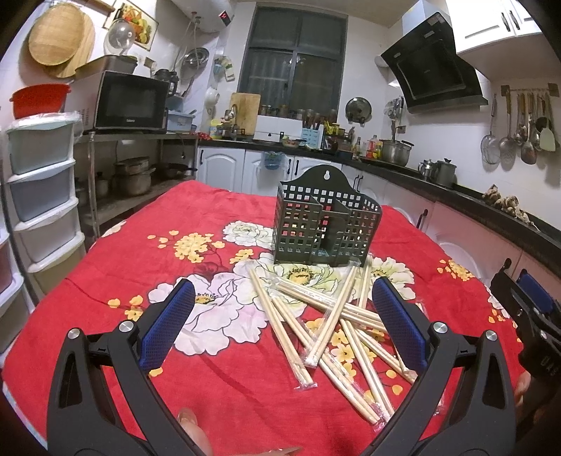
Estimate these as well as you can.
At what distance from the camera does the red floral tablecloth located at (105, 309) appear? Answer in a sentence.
In this image, the depth of the red floral tablecloth located at (105, 309) is roughly 0.176 m.

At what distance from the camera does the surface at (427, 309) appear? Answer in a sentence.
In this image, the depth of the surface at (427, 309) is roughly 0.258 m.

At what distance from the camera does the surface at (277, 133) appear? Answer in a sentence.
In this image, the depth of the surface at (277, 133) is roughly 2.165 m.

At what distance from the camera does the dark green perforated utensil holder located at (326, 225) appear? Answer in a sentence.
In this image, the depth of the dark green perforated utensil holder located at (326, 225) is roughly 0.357 m.

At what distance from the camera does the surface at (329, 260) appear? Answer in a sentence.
In this image, the depth of the surface at (329, 260) is roughly 0.370 m.

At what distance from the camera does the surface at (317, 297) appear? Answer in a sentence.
In this image, the depth of the surface at (317, 297) is roughly 0.262 m.

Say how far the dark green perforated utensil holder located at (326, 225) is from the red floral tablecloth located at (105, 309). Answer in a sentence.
In the real scene, the dark green perforated utensil holder located at (326, 225) and the red floral tablecloth located at (105, 309) are separated by 0.349 m, point to point.

